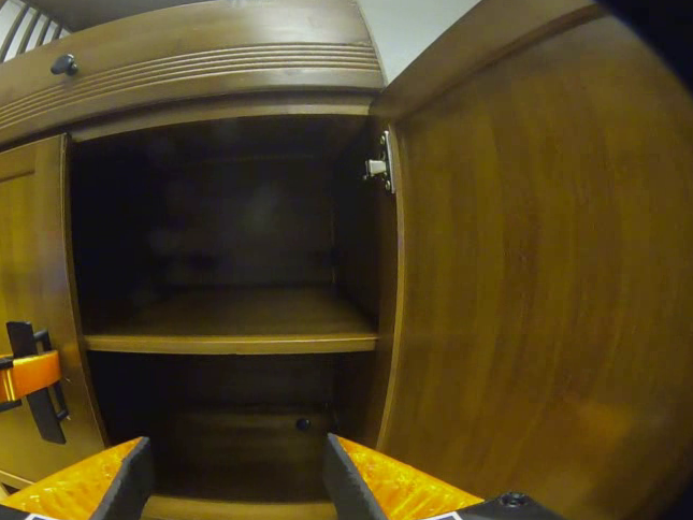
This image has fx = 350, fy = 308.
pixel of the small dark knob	column 66, row 65
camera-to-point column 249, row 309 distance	15.5 inches.
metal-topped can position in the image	Not in view.
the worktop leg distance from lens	Worktop leg not visible.
